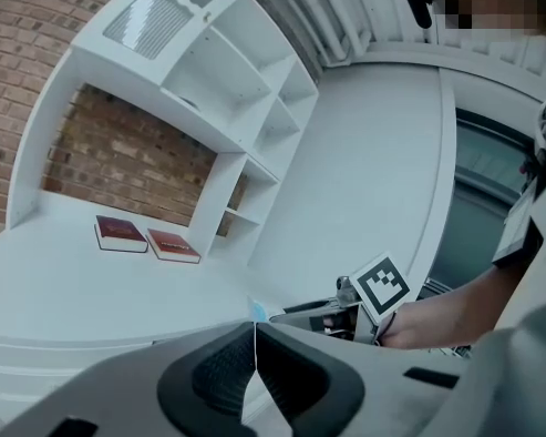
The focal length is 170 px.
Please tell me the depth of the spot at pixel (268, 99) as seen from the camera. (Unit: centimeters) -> 72.3 centimeters.
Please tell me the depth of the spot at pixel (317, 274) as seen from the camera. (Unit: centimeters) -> 99.9 centimeters.
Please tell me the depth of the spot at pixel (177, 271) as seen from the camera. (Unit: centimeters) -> 48.2 centimeters.
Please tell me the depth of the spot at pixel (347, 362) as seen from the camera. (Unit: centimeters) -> 4.9 centimeters.
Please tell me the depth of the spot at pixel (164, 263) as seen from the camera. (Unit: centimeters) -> 48.5 centimeters.
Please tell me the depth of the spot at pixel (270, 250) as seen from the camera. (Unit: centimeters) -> 121.7 centimeters.
